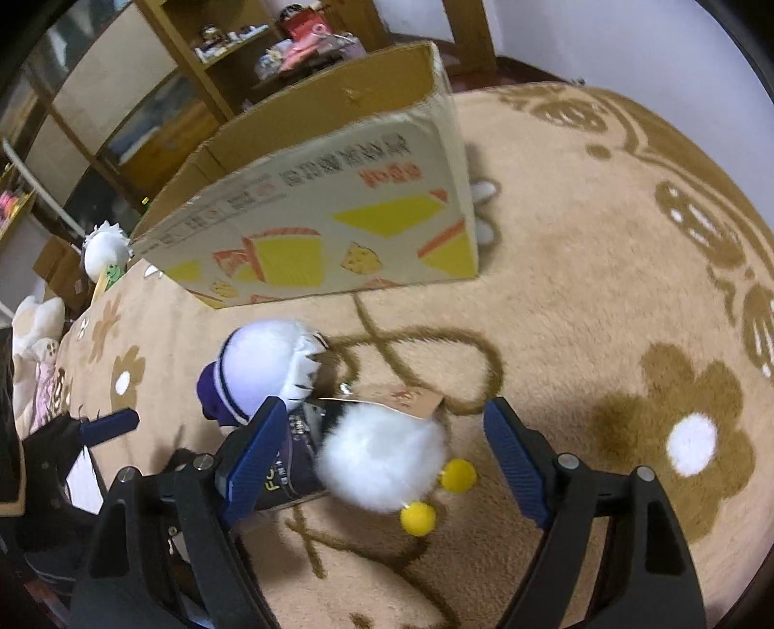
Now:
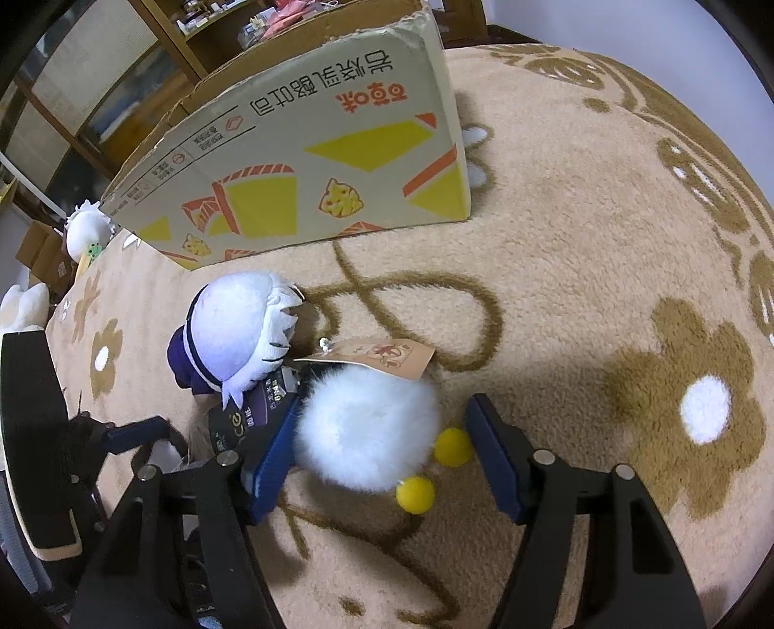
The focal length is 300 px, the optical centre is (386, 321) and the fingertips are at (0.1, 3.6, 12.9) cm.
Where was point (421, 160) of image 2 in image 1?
[434, 229]
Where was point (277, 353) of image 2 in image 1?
[301, 394]
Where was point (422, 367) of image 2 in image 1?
[431, 408]
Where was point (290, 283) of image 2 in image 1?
[315, 332]
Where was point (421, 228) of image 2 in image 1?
[433, 285]
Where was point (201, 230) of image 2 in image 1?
[229, 276]
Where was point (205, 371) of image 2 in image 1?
[234, 406]
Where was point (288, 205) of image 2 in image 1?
[313, 262]
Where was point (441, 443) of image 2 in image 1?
[448, 471]
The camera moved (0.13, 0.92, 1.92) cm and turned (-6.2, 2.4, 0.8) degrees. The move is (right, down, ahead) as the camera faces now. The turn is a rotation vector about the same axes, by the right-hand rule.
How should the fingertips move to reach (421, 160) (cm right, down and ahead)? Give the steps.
In image 1: (434, 229)
Lens distortion: too large to triangulate
Estimated depth ≈ 11.4 cm
Right of the camera ≈ 1.5 cm
Down from the camera ≈ -6.9 cm
From the fingertips = (right, down, depth) − fingertips = (1.5, -6.9, 11.4) − (0.1, 3.6, 12.9) = (1.4, -10.5, -1.5) cm
Would closing now pinch that exact spot? no
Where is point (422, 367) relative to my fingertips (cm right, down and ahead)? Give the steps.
In image 1: (431, 408)
Lens distortion: too large to triangulate
Estimated depth ≈ 11.1 cm
Right of the camera = (x − centre x) × depth ÷ focal length = (422 − 386) × 11.1 ÷ 300 = 1.3 cm
Down from the camera = (y − centre y) × depth ÷ focal length = (367 − 321) × 11.1 ÷ 300 = 1.7 cm
From the fingertips = (right, down, depth) − fingertips = (1.3, 1.7, 11.1) − (0.1, 3.6, 12.9) = (1.2, -1.9, -1.8) cm
Would closing now pinch that exact spot? no
